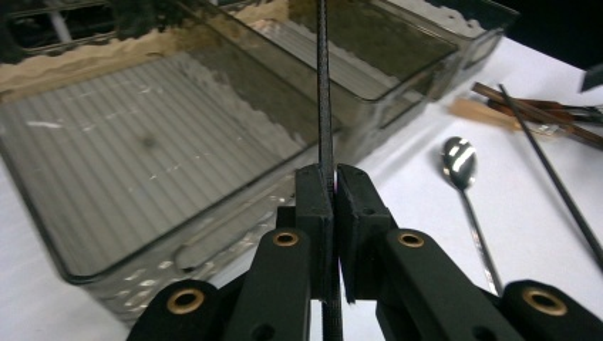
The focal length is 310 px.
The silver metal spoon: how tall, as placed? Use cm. 2.0 cm
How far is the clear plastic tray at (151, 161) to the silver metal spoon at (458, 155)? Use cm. 26.3 cm
